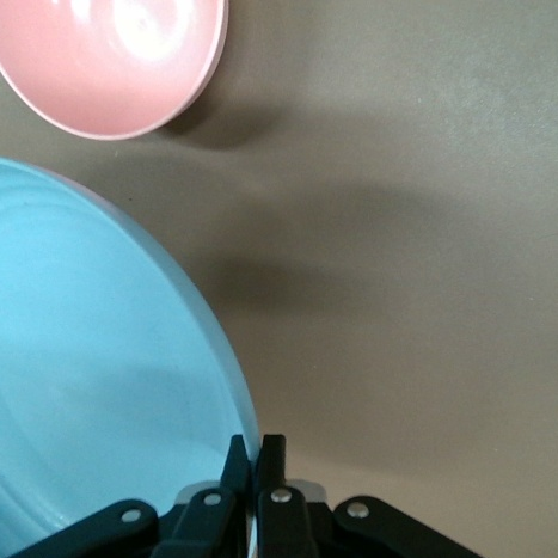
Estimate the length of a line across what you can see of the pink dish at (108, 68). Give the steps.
Physical size ≈ 11.6 cm
Edges: (0, 69), (213, 69)
Size in pixels = 213 - 0 = 213 px
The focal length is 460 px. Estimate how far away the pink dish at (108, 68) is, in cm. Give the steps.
Distance from the camera = focal length * physical size / size in pixels = 460 * 11.6 / 213 = 25.1 cm
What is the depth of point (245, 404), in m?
0.14
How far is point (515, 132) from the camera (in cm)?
25.5
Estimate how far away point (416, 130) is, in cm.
26.5
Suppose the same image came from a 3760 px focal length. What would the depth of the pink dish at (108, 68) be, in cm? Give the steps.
Distance from the camera = focal length * physical size / size in pixels = 3760 * 11.6 / 213 = 204.8 cm
